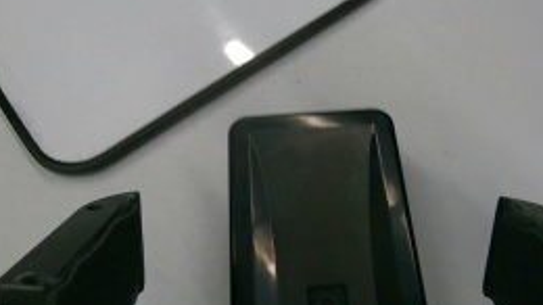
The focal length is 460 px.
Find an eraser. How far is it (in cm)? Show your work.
Location: (322, 270)
Opposite edges: (230, 275), (418, 272)
Size in pixels = √((418 - 230)² + (275 - 272)²) = 188 px
Actual size ≈ 4.8 cm
Distance = focal length · actual size / size in pixels = 460 · 4.8 / 188 = 11.7 cm
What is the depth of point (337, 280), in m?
0.115
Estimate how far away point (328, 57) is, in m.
0.175
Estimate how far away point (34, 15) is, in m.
0.186
